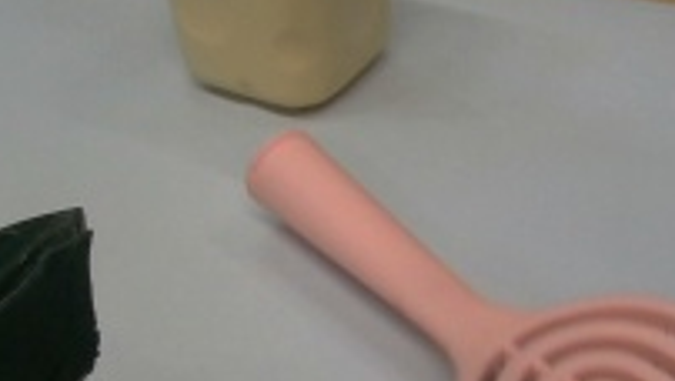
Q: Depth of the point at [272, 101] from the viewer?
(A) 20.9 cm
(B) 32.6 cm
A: B
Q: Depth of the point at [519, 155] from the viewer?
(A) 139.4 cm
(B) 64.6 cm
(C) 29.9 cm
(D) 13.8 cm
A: C
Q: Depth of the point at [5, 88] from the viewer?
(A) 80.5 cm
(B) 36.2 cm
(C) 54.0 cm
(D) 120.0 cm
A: B
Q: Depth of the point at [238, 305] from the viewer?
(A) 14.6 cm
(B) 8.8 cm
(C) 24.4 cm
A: C
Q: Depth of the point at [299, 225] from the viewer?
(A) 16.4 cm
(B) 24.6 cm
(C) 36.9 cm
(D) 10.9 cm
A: B
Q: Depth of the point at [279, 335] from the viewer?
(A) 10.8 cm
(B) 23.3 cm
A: B
